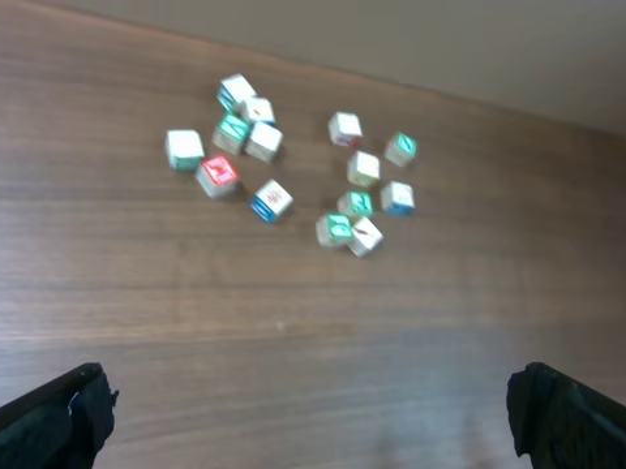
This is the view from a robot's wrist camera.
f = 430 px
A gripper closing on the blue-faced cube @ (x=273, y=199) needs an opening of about 4.1 cm.
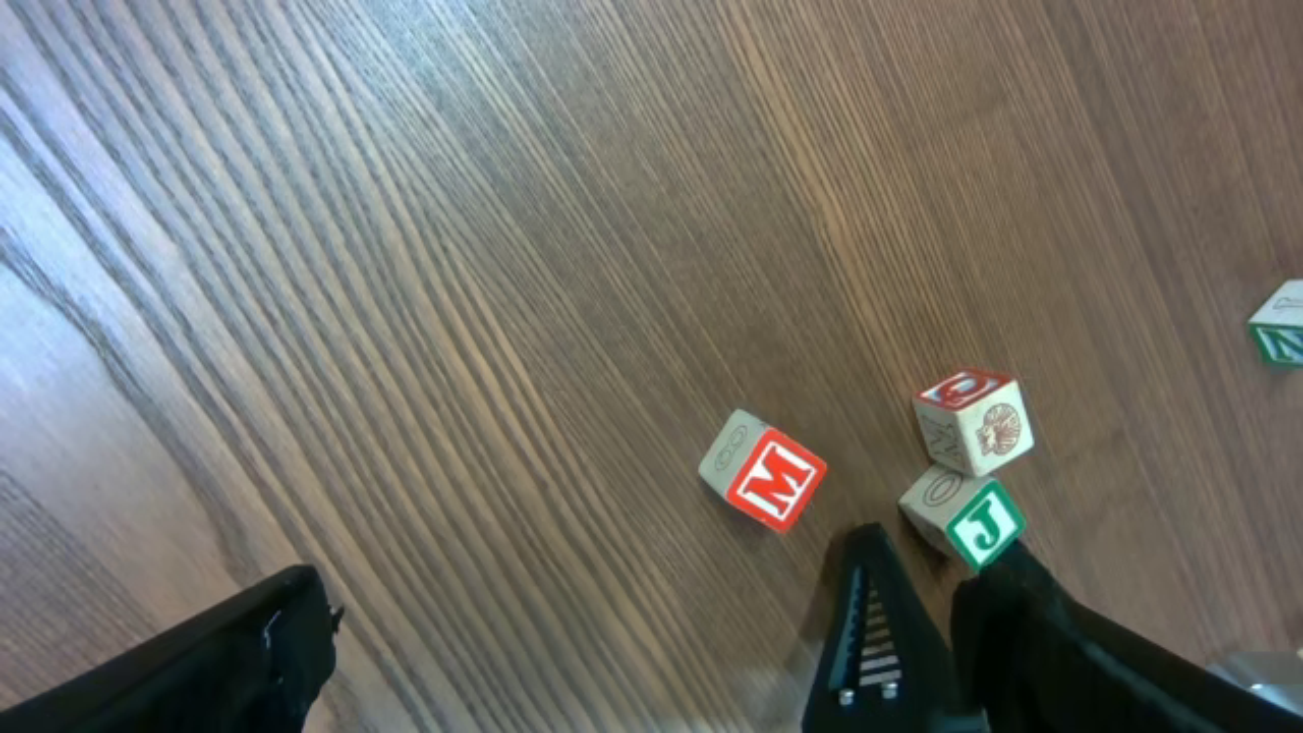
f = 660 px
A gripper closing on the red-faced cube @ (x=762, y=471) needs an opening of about 3.9 cm.
